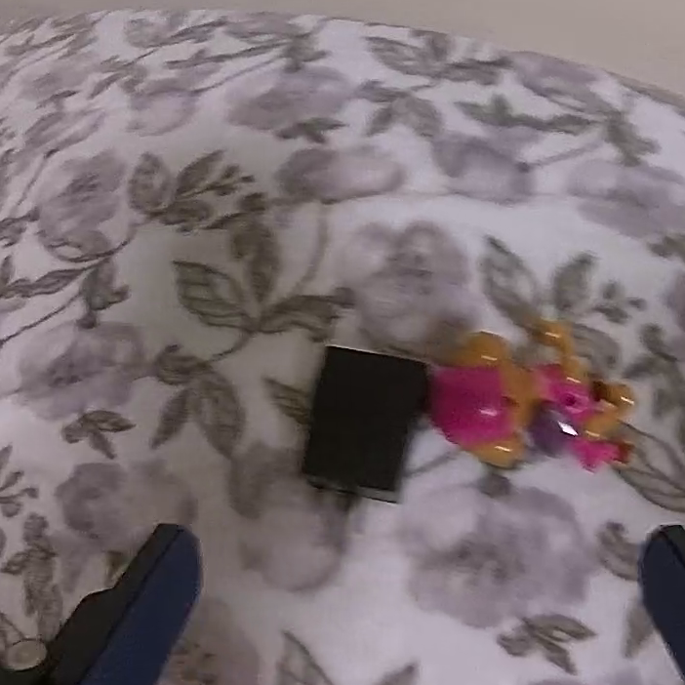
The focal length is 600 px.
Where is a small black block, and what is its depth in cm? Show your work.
Position in the image: (363, 423)
Endpoints: (351, 494), (378, 352)
Span in pixels = √((378 − 351)² + (494 − 352)²) = 145 px
True span ≈ 5.5 cm
Depth = focal length × true span ÷ span in pixels = 600 × 5.5 ÷ 145 = 22.8 cm
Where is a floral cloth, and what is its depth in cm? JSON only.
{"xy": [49, 245], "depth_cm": 29.4}
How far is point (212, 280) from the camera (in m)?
0.280
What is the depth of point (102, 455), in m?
0.243
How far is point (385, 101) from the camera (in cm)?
33.2
